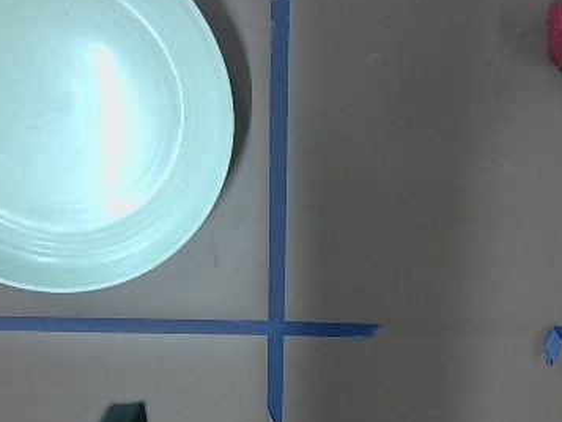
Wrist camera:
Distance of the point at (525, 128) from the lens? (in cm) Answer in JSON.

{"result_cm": 40.4}

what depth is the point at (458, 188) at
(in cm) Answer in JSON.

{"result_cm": 41.6}

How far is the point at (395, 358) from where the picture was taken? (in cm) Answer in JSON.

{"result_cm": 45.1}

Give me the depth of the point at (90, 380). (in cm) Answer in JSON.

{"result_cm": 46.4}

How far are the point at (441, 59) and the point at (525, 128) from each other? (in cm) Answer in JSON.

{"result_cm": 6.1}

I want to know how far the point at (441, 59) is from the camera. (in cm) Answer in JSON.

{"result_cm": 39.5}

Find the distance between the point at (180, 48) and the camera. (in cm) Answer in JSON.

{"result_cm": 38.7}

